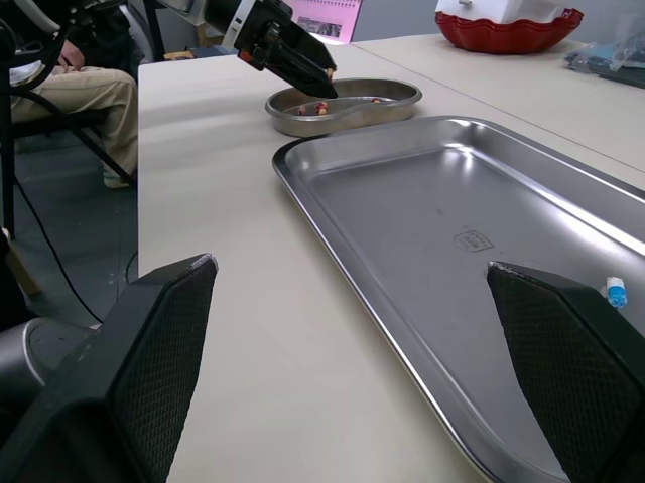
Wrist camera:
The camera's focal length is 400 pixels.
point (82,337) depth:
14in
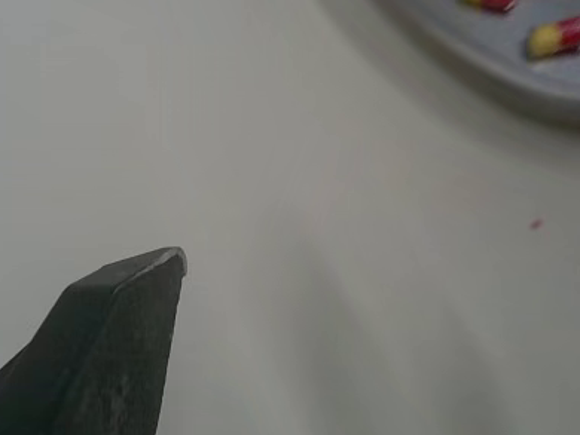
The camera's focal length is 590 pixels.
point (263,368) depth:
6in
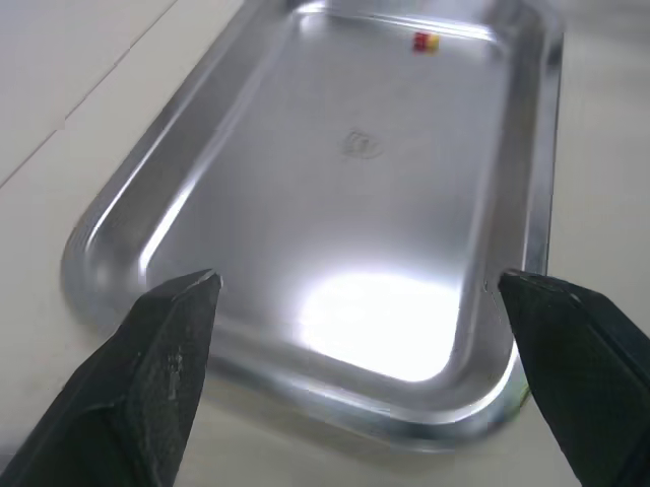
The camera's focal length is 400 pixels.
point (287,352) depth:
7in
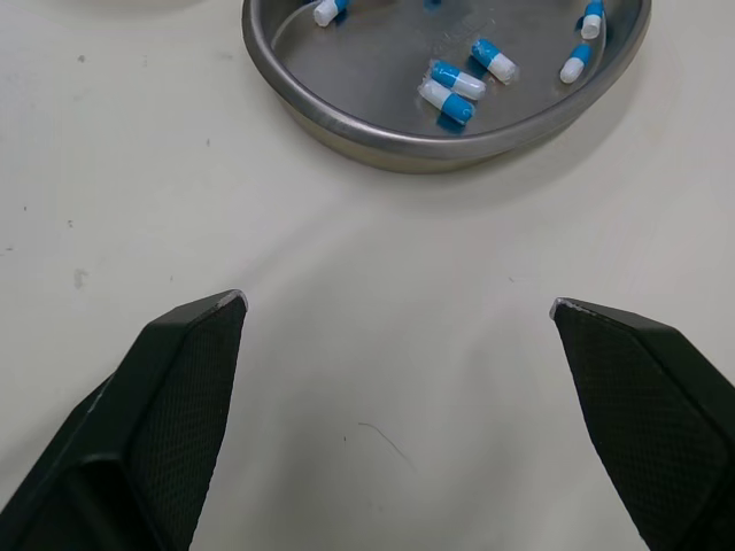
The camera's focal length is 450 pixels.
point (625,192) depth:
7in
